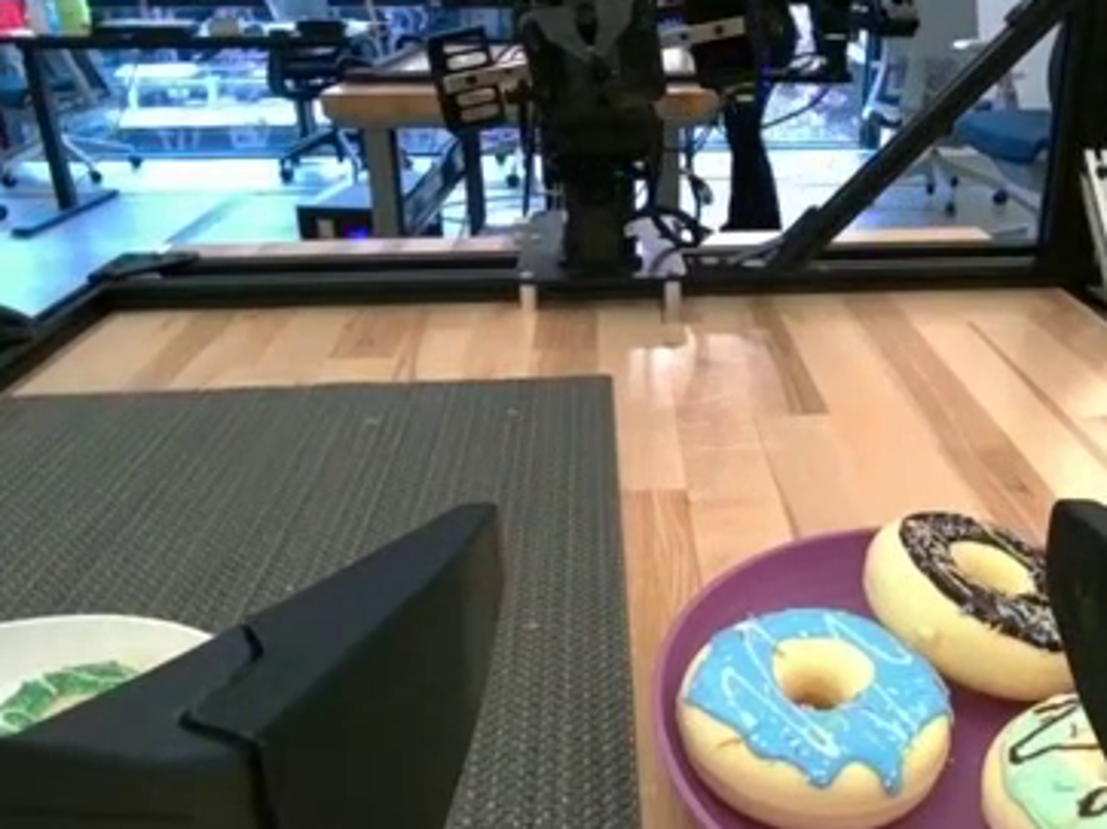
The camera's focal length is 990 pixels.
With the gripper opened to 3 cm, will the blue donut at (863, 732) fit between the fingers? no
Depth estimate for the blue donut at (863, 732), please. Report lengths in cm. 28.1 cm
